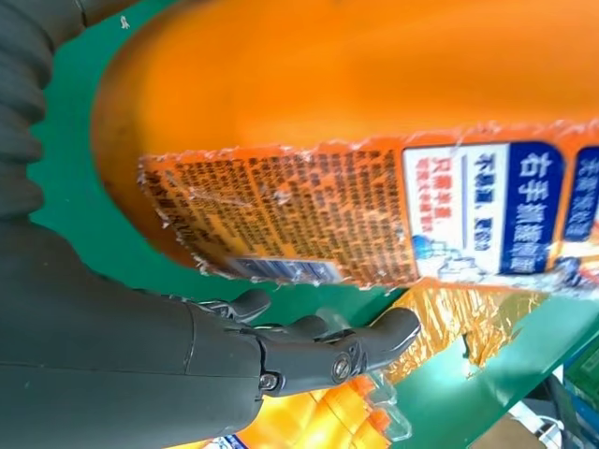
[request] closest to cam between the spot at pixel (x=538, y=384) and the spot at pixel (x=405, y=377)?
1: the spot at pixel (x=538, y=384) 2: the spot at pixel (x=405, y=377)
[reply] 2: the spot at pixel (x=405, y=377)
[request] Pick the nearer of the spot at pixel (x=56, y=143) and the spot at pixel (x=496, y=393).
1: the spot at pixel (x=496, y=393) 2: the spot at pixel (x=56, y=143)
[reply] 2: the spot at pixel (x=56, y=143)
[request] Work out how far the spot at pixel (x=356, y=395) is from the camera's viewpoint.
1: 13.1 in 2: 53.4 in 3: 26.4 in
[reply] 1: 13.1 in
